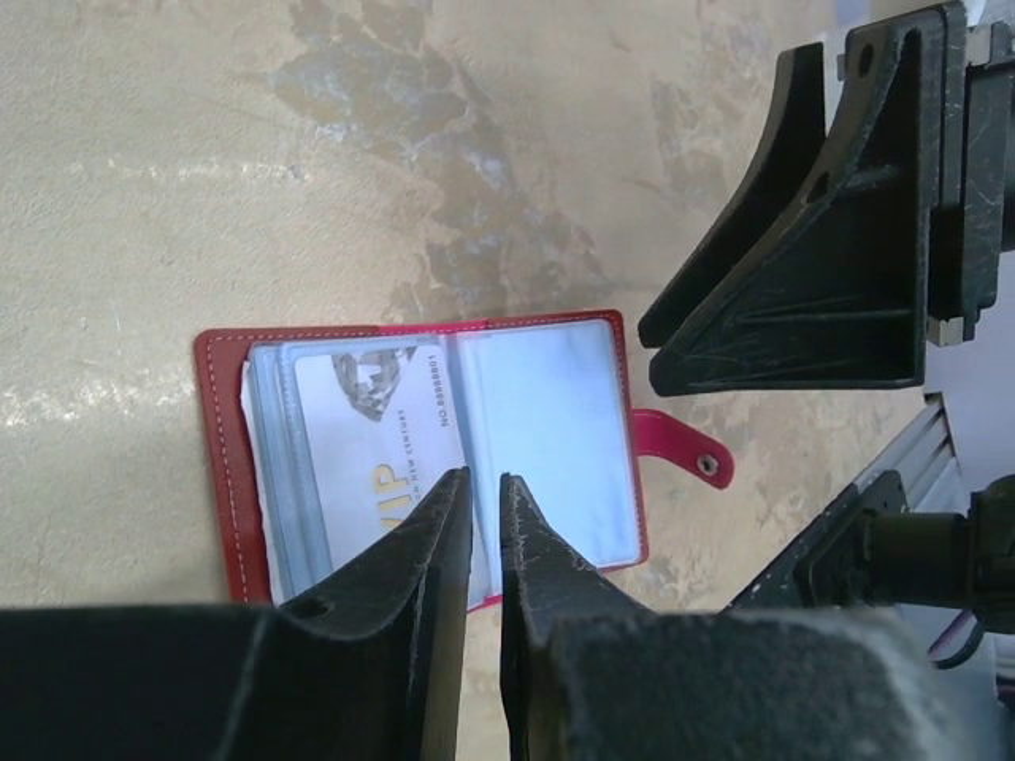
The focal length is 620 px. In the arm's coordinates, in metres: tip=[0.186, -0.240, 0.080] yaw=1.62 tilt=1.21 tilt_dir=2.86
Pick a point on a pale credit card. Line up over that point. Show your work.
Pale credit card: pixel (373, 420)
Where the gripper would land: (374, 497)
Offset right in the image: about -0.002 m
Offset up in the image: about 0.023 m
Image right, in the arm's axes = (cos(yaw), sin(yaw)) = (cos(1.62), sin(1.62)) = (-0.049, 0.999)
Image up, in the arm's axes = (-sin(yaw), cos(yaw)) = (-0.999, -0.049)
Move = offset right * image right + offset up * image up = -0.002 * (-0.049, 0.999) + 0.023 * (-0.999, -0.049) = (-0.023, -0.003) m
New position = tip + move = (0.186, -0.240) + (-0.023, -0.003) = (0.163, -0.243) m
Distance to move = sqrt((-0.023)^2 + (-0.003)^2) = 0.023 m
Lined up to begin with (within 0.02 m)? 0.023 >= 0.02, so no
